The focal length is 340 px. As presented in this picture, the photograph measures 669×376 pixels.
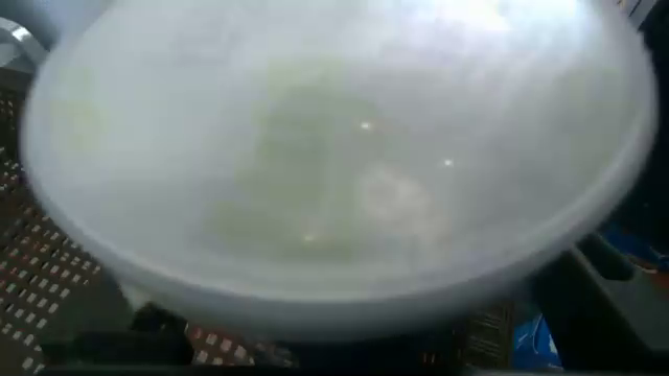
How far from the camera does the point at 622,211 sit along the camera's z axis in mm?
432
